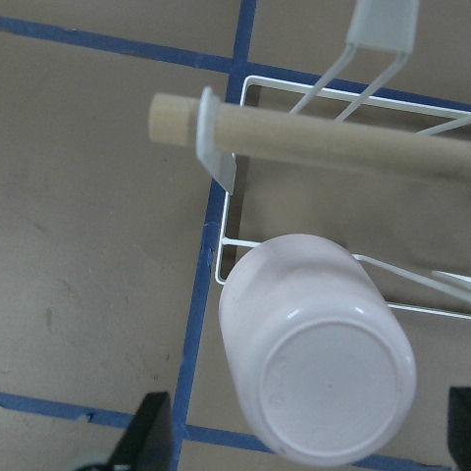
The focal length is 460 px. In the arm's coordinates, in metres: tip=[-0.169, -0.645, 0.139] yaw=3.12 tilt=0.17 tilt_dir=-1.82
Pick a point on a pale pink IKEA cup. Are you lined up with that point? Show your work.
Pale pink IKEA cup: at (317, 383)
Where the gripper would land: (306, 399)
Error right in the image ~ 0.002 m
Error up in the image ~ 0.011 m
Image right, in the arm's axes = (cos(yaw), sin(yaw)) = (cos(3.12), sin(3.12)) = (-1.000, 0.022)
Image up, in the arm's axes = (-sin(yaw), cos(yaw)) = (-0.022, -1.000)
Move = error right * image right + error up * image up = 0.002 * (-1.000, 0.022) + 0.011 * (-0.022, -1.000) = (-0.002, -0.011) m
New position = tip + move = (-0.169, -0.645) + (-0.002, -0.011) = (-0.171, -0.656) m
Length of the move = sqrt((-0.002)**2 + (-0.011)**2) = 0.011 m
Lined up (within 0.02 m)? 0.011 < 0.02, so yes
